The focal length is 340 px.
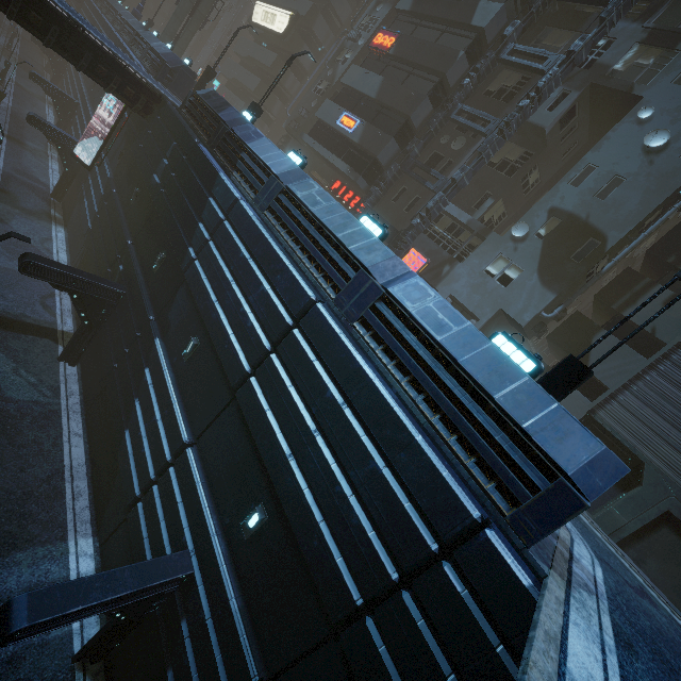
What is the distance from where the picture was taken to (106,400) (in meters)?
14.4

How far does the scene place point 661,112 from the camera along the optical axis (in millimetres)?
16438

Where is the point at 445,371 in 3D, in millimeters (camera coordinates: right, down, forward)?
(2132, 638, 6926)

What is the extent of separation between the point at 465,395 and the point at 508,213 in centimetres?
2140

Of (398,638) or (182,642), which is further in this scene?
(182,642)

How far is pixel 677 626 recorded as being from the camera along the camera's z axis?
950cm

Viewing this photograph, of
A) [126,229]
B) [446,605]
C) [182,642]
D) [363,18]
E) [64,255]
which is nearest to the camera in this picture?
[446,605]

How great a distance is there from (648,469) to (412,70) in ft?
84.5

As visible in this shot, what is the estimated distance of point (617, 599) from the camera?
7.07 meters

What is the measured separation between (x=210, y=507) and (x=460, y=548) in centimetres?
670

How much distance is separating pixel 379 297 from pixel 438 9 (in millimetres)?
25598

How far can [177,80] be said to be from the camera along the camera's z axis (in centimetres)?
2288

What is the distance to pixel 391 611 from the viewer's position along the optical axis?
233 inches

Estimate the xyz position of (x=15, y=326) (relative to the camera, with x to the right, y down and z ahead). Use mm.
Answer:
(-15335, -678, 16062)

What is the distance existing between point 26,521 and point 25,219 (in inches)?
805

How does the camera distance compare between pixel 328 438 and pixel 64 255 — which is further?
pixel 64 255

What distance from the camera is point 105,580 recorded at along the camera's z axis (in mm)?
7352

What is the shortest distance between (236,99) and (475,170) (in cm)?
3392

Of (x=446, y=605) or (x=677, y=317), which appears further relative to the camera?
(x=677, y=317)

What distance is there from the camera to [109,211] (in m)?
20.0

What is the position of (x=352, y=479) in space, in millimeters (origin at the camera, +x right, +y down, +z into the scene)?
(249, 2829, 6938)

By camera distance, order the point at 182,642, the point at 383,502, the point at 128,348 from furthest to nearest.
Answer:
1. the point at 128,348
2. the point at 182,642
3. the point at 383,502

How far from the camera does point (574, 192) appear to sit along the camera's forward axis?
58.2 ft
